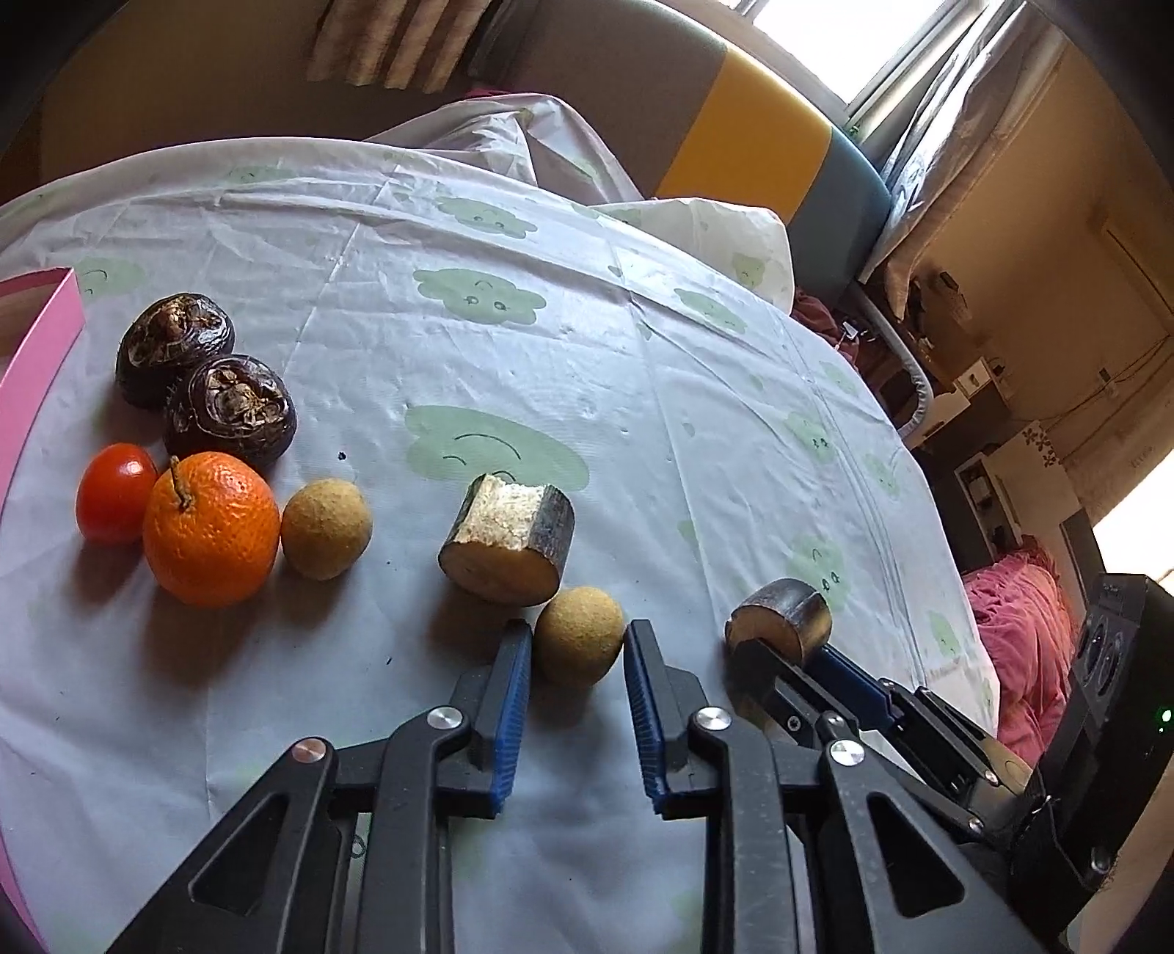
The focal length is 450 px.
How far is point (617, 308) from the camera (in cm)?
24.7
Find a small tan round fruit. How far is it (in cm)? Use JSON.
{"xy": [578, 635], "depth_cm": 11.6}
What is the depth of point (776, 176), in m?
0.78
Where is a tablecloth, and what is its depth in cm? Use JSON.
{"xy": [661, 368], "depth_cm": 23.7}
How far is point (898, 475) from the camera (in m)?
0.36
